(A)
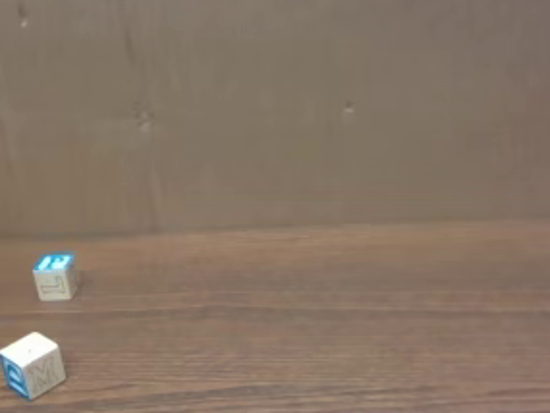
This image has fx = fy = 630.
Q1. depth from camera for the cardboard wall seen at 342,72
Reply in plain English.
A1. The camera is 23.0 in from the cardboard wall seen at 342,72.

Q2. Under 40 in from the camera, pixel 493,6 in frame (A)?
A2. yes

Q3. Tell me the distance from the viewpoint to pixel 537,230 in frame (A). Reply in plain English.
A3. Roughly 23.5 in from the viewpoint.

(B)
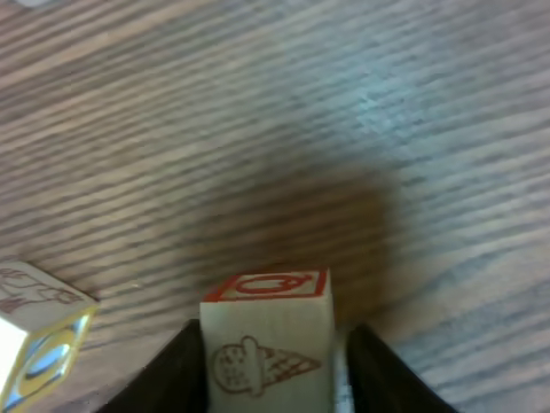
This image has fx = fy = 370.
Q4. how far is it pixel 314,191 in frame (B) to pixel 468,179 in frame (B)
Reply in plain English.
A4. That's roughly 1.7 in.

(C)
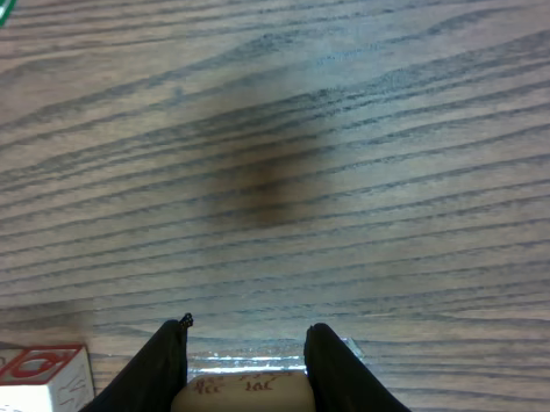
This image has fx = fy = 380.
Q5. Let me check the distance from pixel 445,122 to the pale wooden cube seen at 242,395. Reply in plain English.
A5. Around 4.9 in.

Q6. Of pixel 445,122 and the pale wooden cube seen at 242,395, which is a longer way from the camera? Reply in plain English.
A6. Pixel 445,122 is the more distant one.

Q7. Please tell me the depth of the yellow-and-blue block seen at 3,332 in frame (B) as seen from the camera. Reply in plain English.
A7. That's 3.7 in.

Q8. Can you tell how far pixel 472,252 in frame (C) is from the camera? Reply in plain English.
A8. Close to 6.2 in.

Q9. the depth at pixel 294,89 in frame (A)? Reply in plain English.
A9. Its depth is about 23.3 in.

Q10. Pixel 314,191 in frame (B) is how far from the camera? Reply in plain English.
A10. 4.3 in from the camera.

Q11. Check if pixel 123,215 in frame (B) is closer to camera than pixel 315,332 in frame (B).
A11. no

